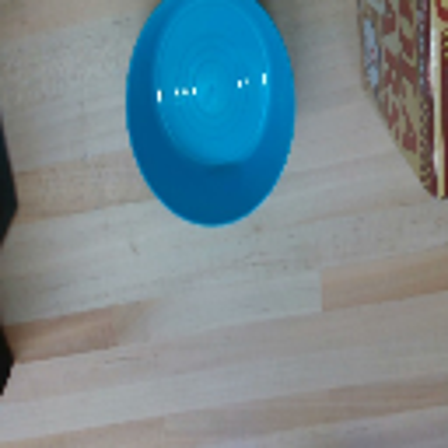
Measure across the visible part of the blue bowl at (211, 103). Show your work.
Physical span ≈ 13.4 cm
Edges: (127, 113), (292, 113)
Span in pixels = 292 − 127 = 165 px
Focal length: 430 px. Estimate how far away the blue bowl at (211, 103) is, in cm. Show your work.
Distance from the camera = focal length × physical span ÷ span in pixels = 430 × 13.4 ÷ 165 = 34.9 cm
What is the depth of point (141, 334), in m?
0.437
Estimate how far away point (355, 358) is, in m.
0.442
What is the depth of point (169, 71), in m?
0.368
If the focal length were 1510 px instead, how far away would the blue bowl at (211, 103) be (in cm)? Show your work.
Distance from the camera = focal length × physical span ÷ span in pixels = 1510 × 13.4 ÷ 165 = 122.6 cm
